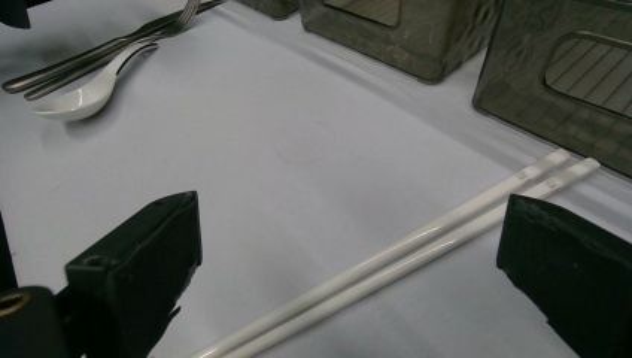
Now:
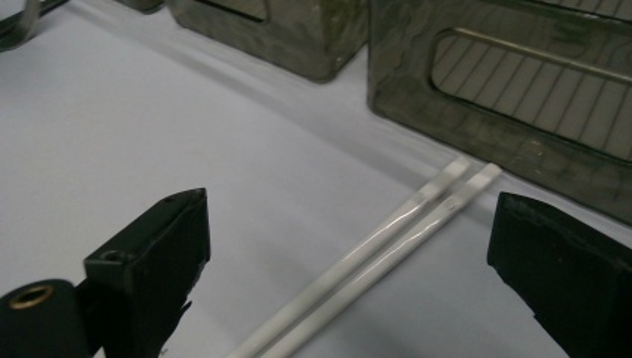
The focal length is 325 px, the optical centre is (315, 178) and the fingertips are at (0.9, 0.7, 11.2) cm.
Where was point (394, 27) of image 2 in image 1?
[518, 31]
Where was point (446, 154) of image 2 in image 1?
[544, 148]
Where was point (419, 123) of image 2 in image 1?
[521, 120]
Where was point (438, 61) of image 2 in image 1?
[555, 62]
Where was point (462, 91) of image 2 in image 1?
[574, 90]
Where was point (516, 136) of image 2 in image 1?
[622, 132]
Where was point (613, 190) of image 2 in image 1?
out of view
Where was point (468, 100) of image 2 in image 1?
[579, 98]
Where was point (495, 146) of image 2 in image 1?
[596, 143]
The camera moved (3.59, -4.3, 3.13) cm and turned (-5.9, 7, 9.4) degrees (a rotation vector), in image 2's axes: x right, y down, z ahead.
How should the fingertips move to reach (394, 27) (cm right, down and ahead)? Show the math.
In image 1: (518, 31)
Lens distortion: small
Corrected for the turn = (518, 31) rotated by (5.9, -7, -9.4) degrees = (448, -29)
Disparity in y = -29 - 27 = -56 px
Pixels from centre = -29 - 178 = -207 px
Depth = (focal length * move down - pixels from centre * move ahead) / disparity = (325 * (-4.3) - (-207) * 3.13) / (-56) = (-1397.5 - (-647.91)) / (-56) = -749.59 / (-56) = 13.4 cm
Right of the camera = (x - centre x) * depth / focal length = (394 - 315) * 13.4 / 325 = 3.3 cm
Down from the camera = (y - centre y) * depth / focal length = (27 - 178) * 13.4 / 325 = -6.2 cm
From the fingertips = (right, down, depth) - fingertips = (3.3, -6.2, 13.4) - (0.9, 0.7, 11.2) = (2.4, -6.9, 2.2) cm
Between the fingers? no
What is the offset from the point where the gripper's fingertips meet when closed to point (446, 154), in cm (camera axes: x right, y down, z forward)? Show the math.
In image 1: (544, 148)
Lens distortion: small
Corrected for the turn = (544, 148) rotated by (5.9, -7, -9.4) degrees = (483, 85)
Disparity in y = 85 - 154 = -69 px
Pixels from centre = 85 - 178 = -93 px
Depth = (focal length * move down - pixels from centre * move ahead) / disparity = (325 * (-4.3) - (-93) * 3.13) / (-69) = (-1397.5 - (-291.09)) / (-69) = -1106.41 / (-69) = 16.0 cm
Right of the camera = (x - centre x) * depth / focal length = (446 - 315) * 16.0 / 325 = 6.4 cm
Down from the camera = (y - centre y) * depth / focal length = (154 - 178) * 16.0 / 325 = -1.2 cm
From the fingertips = (right, down, depth) - fingertips = (6.4, -1.2, 16.0) - (0.9, 0.7, 11.2) = (5.5, -1.9, 4.8) cm
Between the fingers? no
